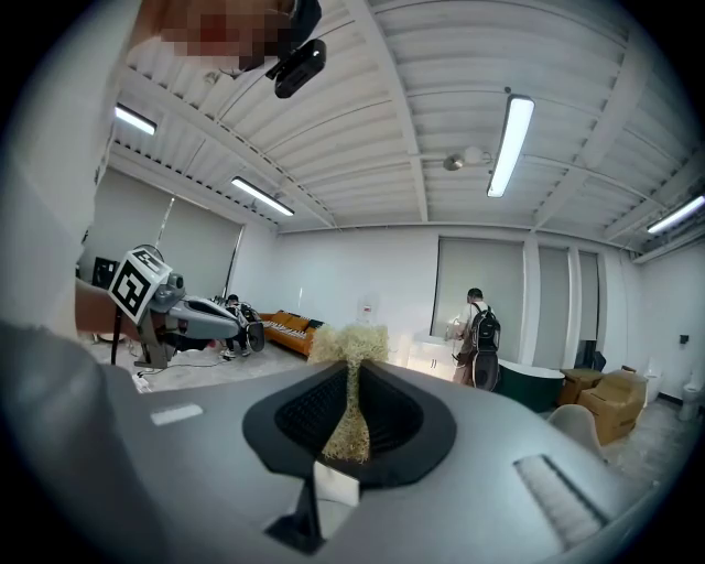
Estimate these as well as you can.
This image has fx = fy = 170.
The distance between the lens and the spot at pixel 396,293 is 2.80 metres.
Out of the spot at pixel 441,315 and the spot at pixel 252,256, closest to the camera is the spot at pixel 441,315.
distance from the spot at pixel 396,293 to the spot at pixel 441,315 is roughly 0.83 metres
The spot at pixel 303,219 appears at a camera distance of 3.74 metres.
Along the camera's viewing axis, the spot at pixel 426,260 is 2.68 metres out.
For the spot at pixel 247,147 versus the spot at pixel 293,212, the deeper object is the spot at pixel 293,212.
